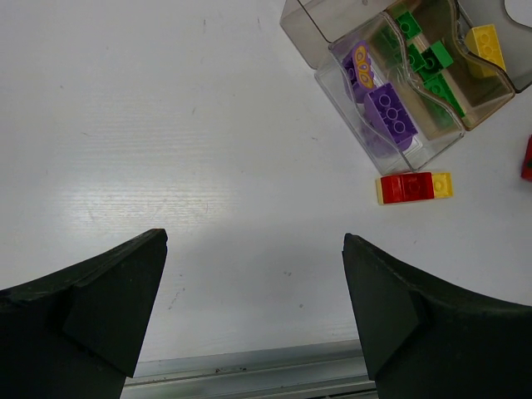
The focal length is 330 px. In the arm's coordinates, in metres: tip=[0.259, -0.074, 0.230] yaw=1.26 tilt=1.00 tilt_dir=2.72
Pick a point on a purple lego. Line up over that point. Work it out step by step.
Purple lego: pixel (386, 114)
Spot straight below the gripper: (226, 238)
Offset right in the picture ≈ 0.162 m
Offset up in the picture ≈ 0.133 m
Picture right, in the arm's axes = (cos(yaw), sin(yaw)) = (cos(1.26), sin(1.26)) = (0.306, 0.952)
Picture up, in the arm's axes = (-sin(yaw), cos(yaw)) = (-0.952, 0.306)
Move = offset right · picture right + offset up · picture up = 0.162 · (0.306, 0.952) + 0.133 · (-0.952, 0.306) = (-0.077, 0.195) m
Target = tip + move = (0.259, -0.074) + (-0.077, 0.195) = (0.182, 0.121) m
Distance to move = √((-0.077)² + 0.195²) = 0.210 m
Lined up to begin with (within 0.02 m)? 0.210 ≥ 0.02, so no
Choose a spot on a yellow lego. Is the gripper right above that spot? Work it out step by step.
Yellow lego: pixel (442, 182)
Spot straight below the gripper: (226, 238)
Offset right in the picture ≈ 0.264 m
Offset up in the picture ≈ 0.072 m
Picture right, in the arm's axes = (cos(yaw), sin(yaw)) = (cos(1.26), sin(1.26)) = (0.306, 0.952)
Picture up, in the arm's axes = (-sin(yaw), cos(yaw)) = (-0.952, 0.306)
Move = offset right · picture right + offset up · picture up = 0.264 · (0.306, 0.952) + 0.072 · (-0.952, 0.306) = (0.012, 0.273) m
Target = tip + move = (0.259, -0.074) + (0.012, 0.273) = (0.271, 0.199) m
Distance to move = √(0.012² + 0.273²) = 0.273 m
Lined up (within 0.02 m)? 0.273 ≥ 0.02, so no
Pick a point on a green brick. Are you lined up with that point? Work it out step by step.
Green brick: pixel (436, 85)
Spot straight below the gripper: (226, 238)
Offset right in the picture ≈ 0.255 m
Offset up in the picture ≈ 0.193 m
Picture right, in the arm's axes = (cos(yaw), sin(yaw)) = (cos(1.26), sin(1.26)) = (0.306, 0.952)
Picture up, in the arm's axes = (-sin(yaw), cos(yaw)) = (-0.952, 0.306)
Move = offset right · picture right + offset up · picture up = 0.255 · (0.306, 0.952) + 0.193 · (-0.952, 0.306) = (-0.106, 0.302) m
Target = tip + move = (0.259, -0.074) + (-0.106, 0.302) = (0.153, 0.228) m
Distance to move = √((-0.106)² + 0.302²) = 0.320 m
Lined up (within 0.02 m)? 0.320 ≥ 0.02, so no
